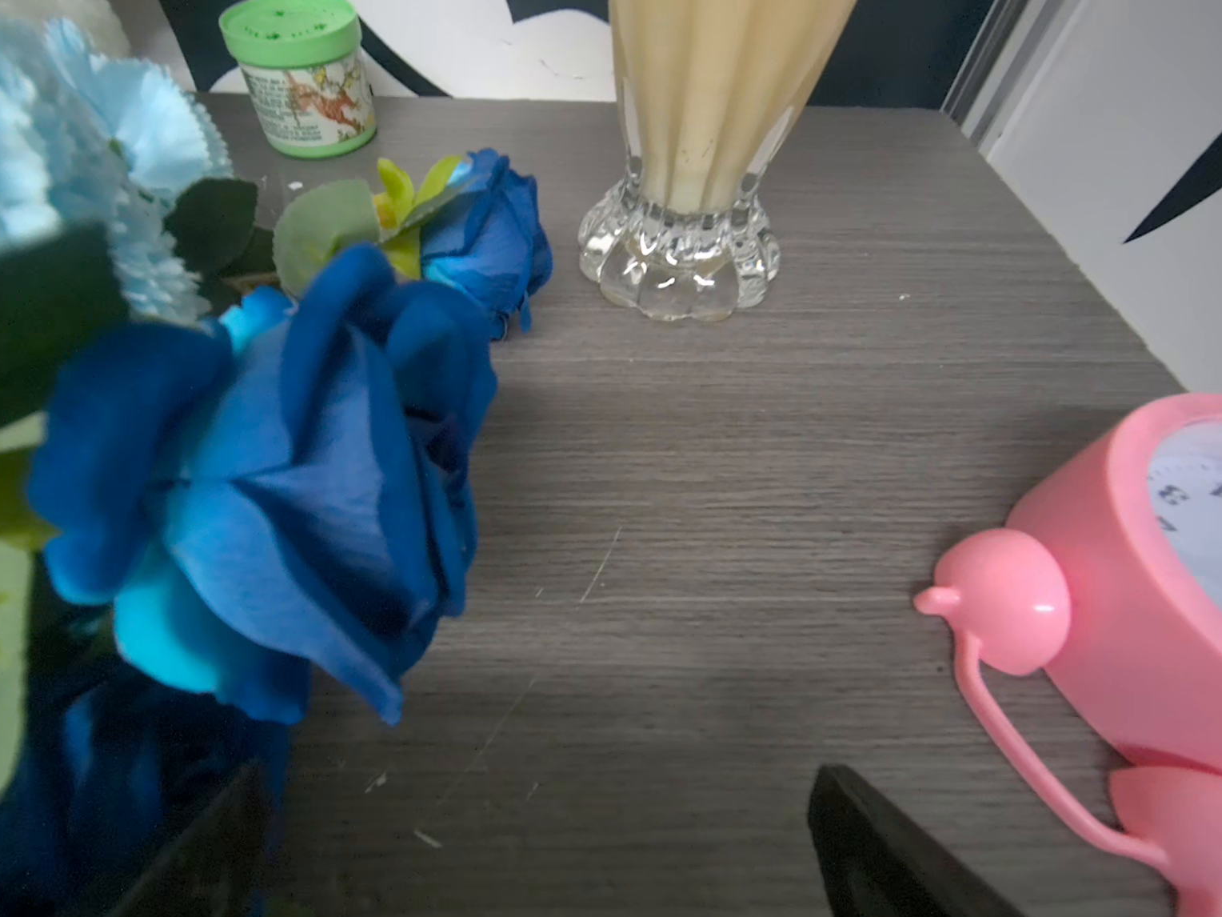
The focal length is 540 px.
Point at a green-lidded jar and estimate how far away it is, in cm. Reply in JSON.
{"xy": [296, 42], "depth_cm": 26.3}
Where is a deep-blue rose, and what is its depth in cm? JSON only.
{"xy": [248, 482], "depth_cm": 7.4}
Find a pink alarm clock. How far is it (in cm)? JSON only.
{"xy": [1164, 578], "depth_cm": 11.9}
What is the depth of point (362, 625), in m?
0.08
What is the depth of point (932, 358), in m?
0.22
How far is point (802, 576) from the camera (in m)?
0.16
